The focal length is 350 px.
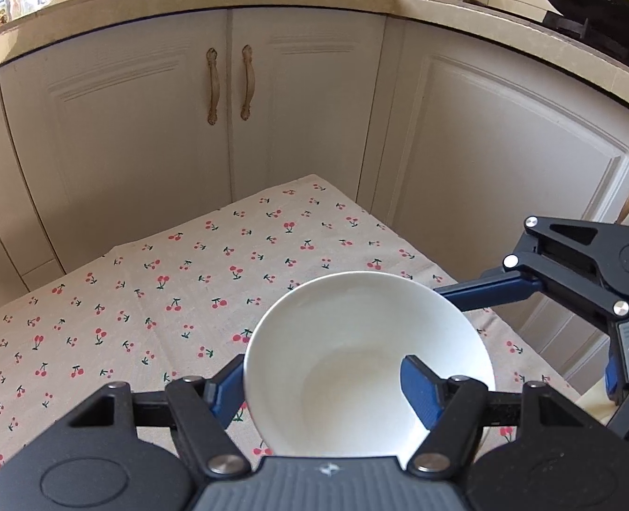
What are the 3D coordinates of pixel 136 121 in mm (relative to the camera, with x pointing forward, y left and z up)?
(482, 288, 219)

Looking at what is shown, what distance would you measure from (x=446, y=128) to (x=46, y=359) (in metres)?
0.765

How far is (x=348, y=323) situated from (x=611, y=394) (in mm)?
132

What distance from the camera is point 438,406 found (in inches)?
3.97

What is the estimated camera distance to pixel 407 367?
13.3cm

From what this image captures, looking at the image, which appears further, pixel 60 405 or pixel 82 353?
pixel 82 353

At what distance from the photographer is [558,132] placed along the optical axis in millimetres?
470

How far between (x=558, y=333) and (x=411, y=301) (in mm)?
640

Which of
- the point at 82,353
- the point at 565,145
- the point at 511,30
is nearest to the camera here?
the point at 82,353

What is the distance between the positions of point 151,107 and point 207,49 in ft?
0.426

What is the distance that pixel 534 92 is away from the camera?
47.4 cm

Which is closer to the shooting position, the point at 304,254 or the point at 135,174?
the point at 304,254

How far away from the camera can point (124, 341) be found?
0.267 m

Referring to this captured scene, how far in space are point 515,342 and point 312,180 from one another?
320 mm

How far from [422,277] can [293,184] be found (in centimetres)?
20.7

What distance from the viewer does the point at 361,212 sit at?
16.44 inches

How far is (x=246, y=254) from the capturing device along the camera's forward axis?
35.4cm

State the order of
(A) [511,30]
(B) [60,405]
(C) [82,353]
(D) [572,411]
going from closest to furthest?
(D) [572,411]
(B) [60,405]
(C) [82,353]
(A) [511,30]

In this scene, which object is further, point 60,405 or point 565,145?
point 565,145

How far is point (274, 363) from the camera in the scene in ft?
0.492

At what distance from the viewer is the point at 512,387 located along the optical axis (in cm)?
25.1

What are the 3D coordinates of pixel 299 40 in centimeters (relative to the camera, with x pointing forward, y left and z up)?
(56.8, 3.2, 40.6)

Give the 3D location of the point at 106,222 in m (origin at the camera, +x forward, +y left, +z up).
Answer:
(0.543, 0.372, 0.065)
